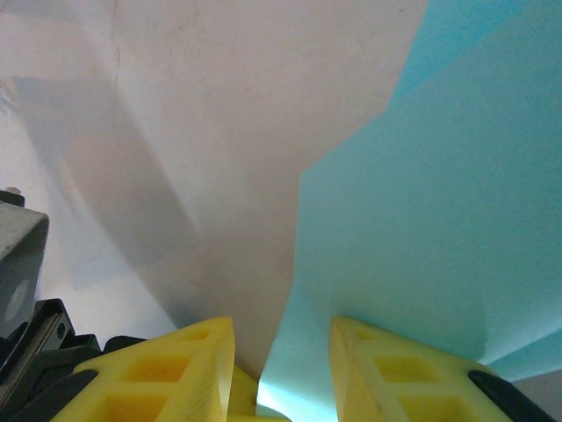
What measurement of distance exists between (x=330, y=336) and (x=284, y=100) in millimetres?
65

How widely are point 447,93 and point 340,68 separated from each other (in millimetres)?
28

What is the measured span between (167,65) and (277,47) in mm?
51

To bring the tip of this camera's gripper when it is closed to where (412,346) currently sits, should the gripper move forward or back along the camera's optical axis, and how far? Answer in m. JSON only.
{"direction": "back", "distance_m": 0.020}

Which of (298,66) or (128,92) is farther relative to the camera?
(128,92)

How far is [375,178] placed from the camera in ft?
0.24

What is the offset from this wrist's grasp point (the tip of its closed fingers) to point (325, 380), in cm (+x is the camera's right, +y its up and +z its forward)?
(1.2, -1.6, 0.6)

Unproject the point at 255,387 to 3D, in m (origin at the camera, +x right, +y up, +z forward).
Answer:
(-0.009, -0.066, 0.128)

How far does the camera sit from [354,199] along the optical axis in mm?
79

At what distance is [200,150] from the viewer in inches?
4.74

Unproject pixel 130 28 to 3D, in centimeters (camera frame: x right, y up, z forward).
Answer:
(-5.7, 6.9, 13.0)

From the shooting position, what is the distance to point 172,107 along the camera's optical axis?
12.5 centimetres

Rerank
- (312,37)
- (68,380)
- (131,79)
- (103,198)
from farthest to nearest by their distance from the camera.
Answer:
(103,198)
(131,79)
(312,37)
(68,380)

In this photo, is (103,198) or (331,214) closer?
(331,214)

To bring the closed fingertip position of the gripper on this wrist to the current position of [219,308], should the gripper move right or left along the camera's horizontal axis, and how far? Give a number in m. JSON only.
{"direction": "left", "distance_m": 0.025}

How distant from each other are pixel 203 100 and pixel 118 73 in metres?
0.06

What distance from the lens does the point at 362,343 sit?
0.07 metres

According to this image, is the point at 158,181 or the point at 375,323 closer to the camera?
the point at 375,323

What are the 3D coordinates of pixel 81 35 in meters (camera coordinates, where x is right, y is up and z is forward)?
(-0.090, 0.080, 0.156)

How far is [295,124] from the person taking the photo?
0.303 ft

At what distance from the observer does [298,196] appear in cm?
9.7

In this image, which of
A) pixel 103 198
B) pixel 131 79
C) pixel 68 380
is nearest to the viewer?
pixel 68 380

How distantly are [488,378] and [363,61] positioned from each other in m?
0.07

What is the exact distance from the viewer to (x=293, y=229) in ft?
0.33

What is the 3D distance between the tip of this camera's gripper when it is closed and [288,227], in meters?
0.03

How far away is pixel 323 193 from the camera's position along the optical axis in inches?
3.34
